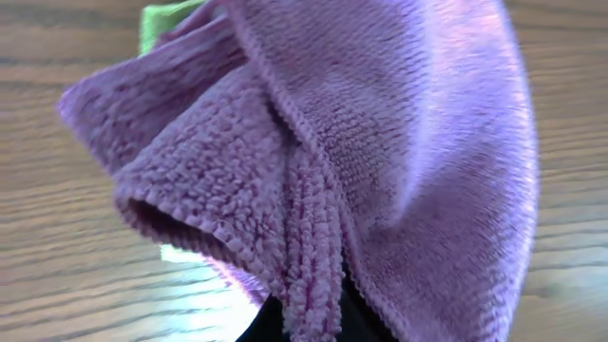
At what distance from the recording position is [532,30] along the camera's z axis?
21.5 centimetres

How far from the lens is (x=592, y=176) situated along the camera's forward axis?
234 mm

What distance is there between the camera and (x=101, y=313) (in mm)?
182

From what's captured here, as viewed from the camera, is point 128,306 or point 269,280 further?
point 128,306

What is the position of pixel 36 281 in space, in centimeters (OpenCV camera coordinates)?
(-15.5, 6.3, 17.5)

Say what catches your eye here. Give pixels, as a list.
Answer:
- green cloth [162,20]
- purple cloth [380,142]

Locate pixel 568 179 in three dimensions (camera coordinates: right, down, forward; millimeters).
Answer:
(197, 6, 230)

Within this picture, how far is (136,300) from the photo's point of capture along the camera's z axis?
18.5 centimetres

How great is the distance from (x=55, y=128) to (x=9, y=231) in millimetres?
63

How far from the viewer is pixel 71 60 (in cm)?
16.9

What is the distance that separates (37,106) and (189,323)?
0.500 feet

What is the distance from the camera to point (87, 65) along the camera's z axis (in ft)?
0.56

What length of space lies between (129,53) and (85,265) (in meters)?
0.12

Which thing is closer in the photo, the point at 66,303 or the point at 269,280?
the point at 269,280

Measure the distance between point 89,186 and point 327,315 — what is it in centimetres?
17.2

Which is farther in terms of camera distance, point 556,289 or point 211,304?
point 556,289

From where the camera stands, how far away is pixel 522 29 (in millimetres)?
214

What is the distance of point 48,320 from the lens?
0.583 ft
